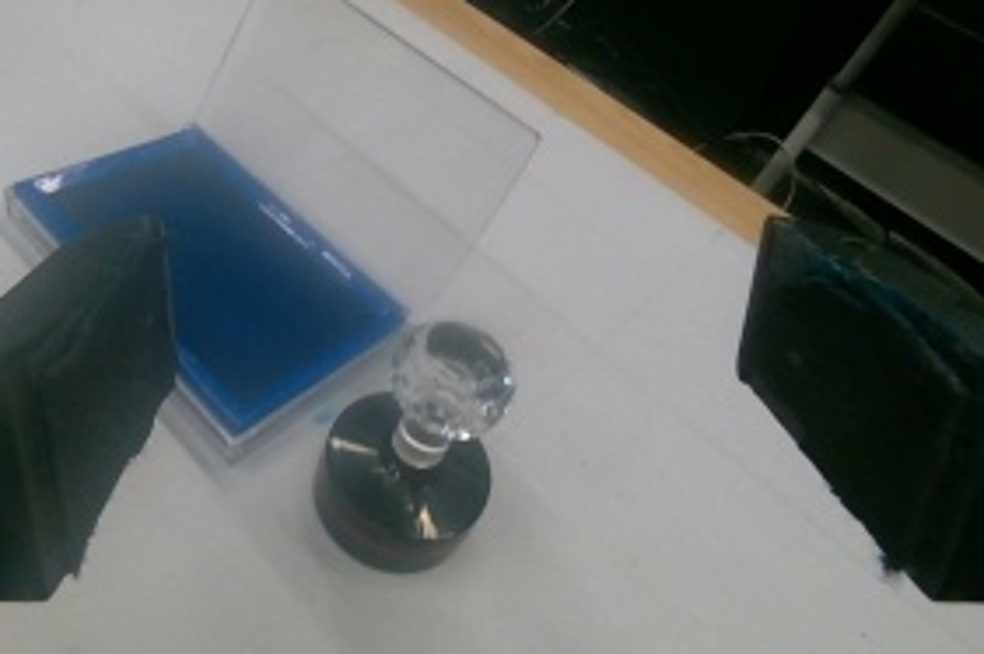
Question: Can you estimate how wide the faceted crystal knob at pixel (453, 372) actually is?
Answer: about 3.1 cm

